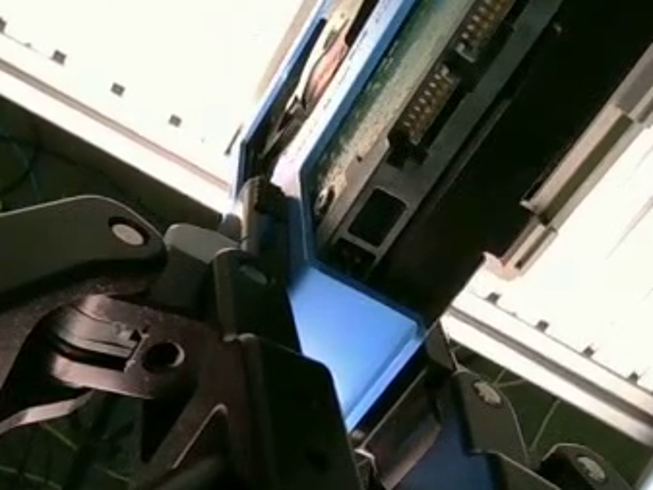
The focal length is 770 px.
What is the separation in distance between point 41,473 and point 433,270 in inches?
66.52

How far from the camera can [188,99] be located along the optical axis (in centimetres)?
47.7

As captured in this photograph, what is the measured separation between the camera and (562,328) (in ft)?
1.75

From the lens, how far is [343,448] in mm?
87

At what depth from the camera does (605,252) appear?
1.678ft

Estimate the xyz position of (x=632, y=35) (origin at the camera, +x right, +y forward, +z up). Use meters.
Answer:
(0.044, 0.119, 0.030)

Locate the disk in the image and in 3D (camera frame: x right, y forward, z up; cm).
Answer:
(438, 70), at (1.8, 12.9, 2.8)

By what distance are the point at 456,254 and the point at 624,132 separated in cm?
36.4

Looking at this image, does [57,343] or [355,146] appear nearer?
[57,343]

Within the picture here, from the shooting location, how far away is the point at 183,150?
49.0 centimetres

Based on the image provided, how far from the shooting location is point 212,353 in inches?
4.03

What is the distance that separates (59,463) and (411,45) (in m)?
1.66

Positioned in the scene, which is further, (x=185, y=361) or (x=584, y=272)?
(x=584, y=272)

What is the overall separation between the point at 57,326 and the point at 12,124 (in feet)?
4.48

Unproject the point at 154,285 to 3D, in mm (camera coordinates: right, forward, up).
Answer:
(-25, 110, -6)

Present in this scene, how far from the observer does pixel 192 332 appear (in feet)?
0.36

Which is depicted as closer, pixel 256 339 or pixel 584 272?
pixel 256 339

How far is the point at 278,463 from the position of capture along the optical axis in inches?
3.09
